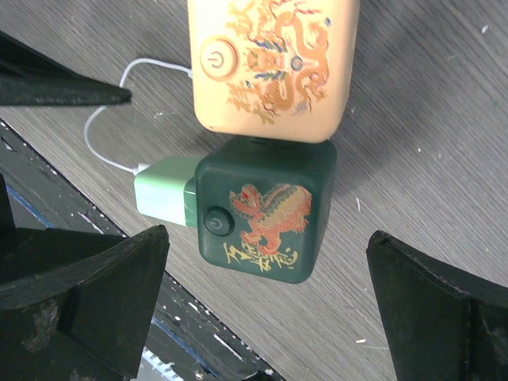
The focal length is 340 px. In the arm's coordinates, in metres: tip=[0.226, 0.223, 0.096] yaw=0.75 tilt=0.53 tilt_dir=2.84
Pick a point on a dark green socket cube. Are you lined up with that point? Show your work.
Dark green socket cube: at (263, 178)
Going straight down, the gripper lands at: (266, 235)
Gap right in the image ≈ -0.001 m
Gap up in the image ≈ 0.027 m
Image right, in the arm's axes = (cos(yaw), sin(yaw)) = (cos(0.75), sin(0.75)) = (0.732, 0.682)
Image up, in the arm's axes = (-sin(yaw), cos(yaw)) = (-0.682, 0.732)
Move = gap right * image right + gap up * image up = -0.001 * (0.732, 0.682) + 0.027 * (-0.682, 0.732) = (-0.019, 0.019) m
Target = tip + move = (0.226, 0.223) + (-0.019, 0.019) = (0.207, 0.242) m
Length of the move = sqrt((-0.019)^2 + 0.019^2) = 0.027 m
Lined up (within 0.02 m)? 0.027 >= 0.02, so no
